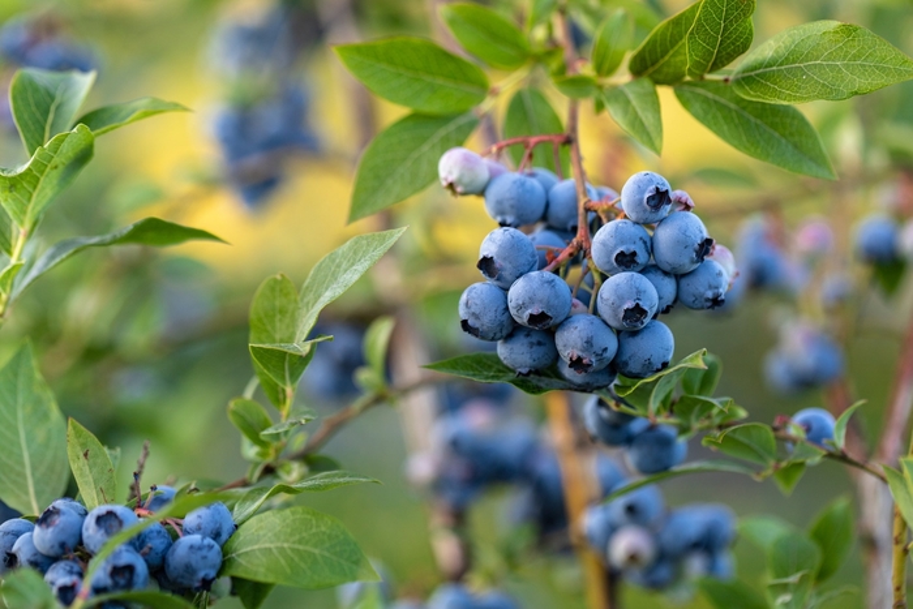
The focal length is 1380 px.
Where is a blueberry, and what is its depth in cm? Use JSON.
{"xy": [621, 247], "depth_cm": 33.6}
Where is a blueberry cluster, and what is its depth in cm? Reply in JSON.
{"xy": [600, 287], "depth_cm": 34.2}
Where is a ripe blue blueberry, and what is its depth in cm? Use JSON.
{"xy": [628, 301], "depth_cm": 33.2}
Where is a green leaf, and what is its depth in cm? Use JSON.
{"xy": [121, 236], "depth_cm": 38.1}
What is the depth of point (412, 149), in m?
0.399
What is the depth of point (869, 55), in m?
0.342
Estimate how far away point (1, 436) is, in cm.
38.0
